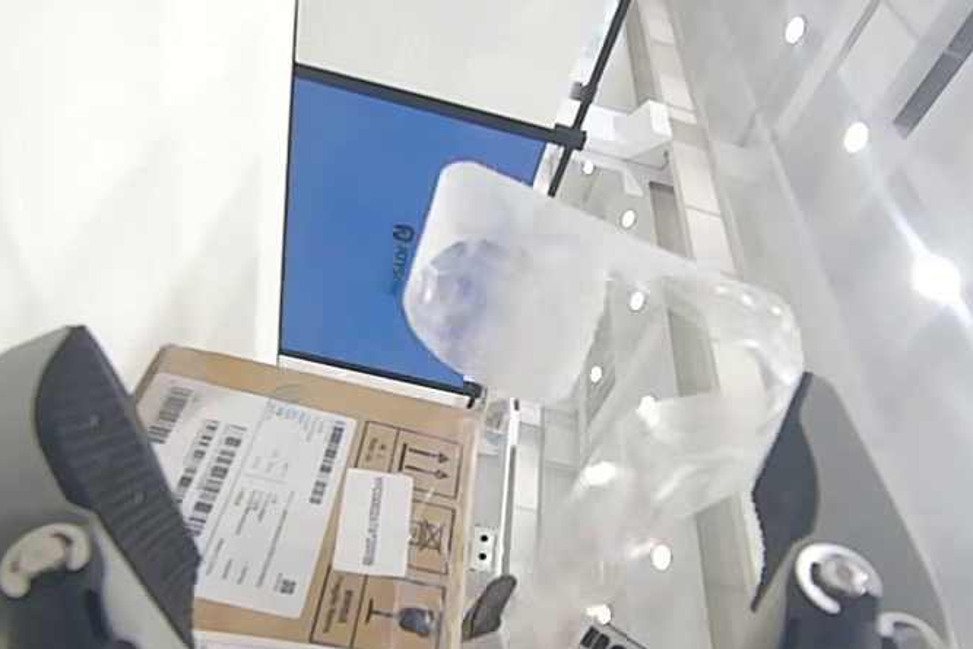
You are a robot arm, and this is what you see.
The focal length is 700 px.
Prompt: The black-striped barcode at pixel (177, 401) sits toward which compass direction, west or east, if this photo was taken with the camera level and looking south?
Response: East.

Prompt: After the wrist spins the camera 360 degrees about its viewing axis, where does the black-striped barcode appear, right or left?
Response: Left.

